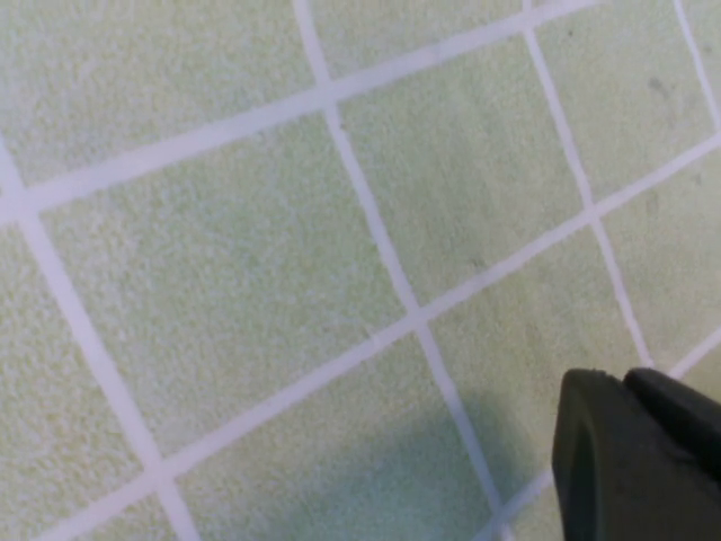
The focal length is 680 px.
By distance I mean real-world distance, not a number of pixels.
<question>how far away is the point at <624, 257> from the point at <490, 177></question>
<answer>~37 millimeters</answer>
